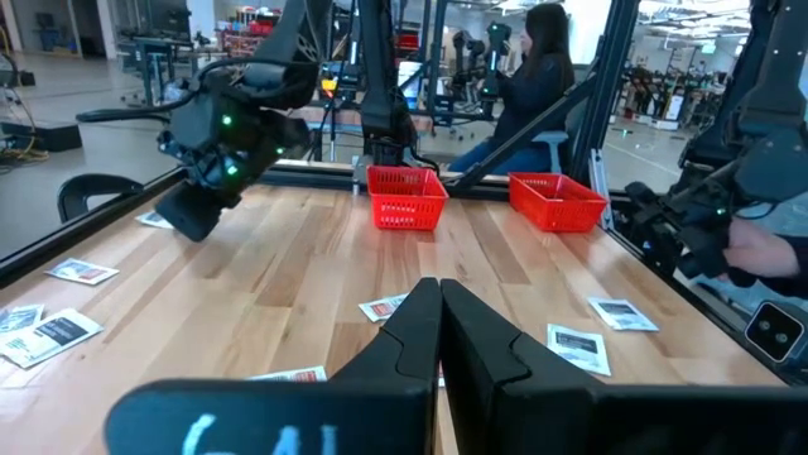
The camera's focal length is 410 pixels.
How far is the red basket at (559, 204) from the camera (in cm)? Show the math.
Real size ≈ 15.5 cm
Edges: (511, 202), (606, 202)
Apparent size = 606 - 511 = 95 px
Depth = focal length · real size / apparent size = 410 · 15.5 / 95 = 66.9 cm
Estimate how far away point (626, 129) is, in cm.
358.1
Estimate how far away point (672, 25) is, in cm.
325.4
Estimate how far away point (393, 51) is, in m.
0.643
